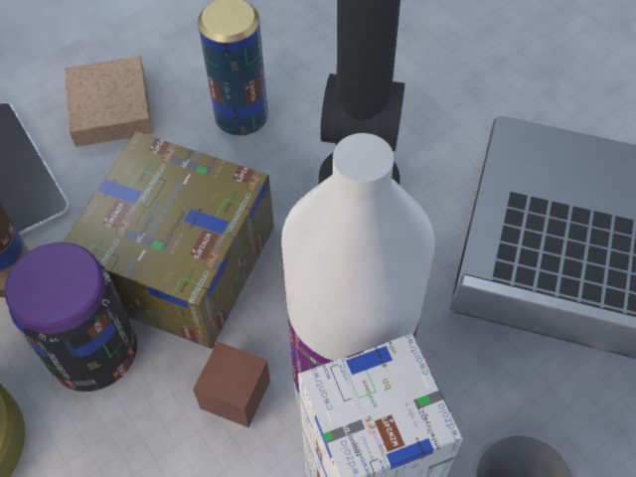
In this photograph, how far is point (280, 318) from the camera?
2.320ft

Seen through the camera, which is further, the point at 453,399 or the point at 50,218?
the point at 50,218

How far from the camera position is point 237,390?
0.628 metres

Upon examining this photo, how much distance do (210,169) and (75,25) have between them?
1.317 metres

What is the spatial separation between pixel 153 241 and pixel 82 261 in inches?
2.77

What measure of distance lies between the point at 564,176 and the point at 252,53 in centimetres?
30.8

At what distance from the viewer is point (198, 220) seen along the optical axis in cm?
66.2

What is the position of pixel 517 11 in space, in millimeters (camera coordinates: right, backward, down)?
(216, -897, -246)

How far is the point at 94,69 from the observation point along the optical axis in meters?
0.825

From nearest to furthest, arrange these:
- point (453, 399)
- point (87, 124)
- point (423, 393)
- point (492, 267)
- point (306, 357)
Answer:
point (423, 393) < point (306, 357) < point (453, 399) < point (492, 267) < point (87, 124)

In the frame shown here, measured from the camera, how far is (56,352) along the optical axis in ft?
1.971

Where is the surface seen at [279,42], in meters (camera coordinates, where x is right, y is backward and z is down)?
(-0.041, -0.876, -0.208)

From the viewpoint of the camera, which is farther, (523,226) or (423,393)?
(523,226)

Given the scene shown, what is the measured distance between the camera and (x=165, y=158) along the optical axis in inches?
27.35

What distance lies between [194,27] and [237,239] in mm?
330

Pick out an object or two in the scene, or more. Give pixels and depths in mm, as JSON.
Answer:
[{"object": "box", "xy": [107, 100], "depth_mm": 804}, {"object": "jar", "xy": [72, 316], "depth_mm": 573}]

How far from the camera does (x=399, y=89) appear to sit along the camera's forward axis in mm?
646

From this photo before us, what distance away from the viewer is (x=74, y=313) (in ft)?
1.884
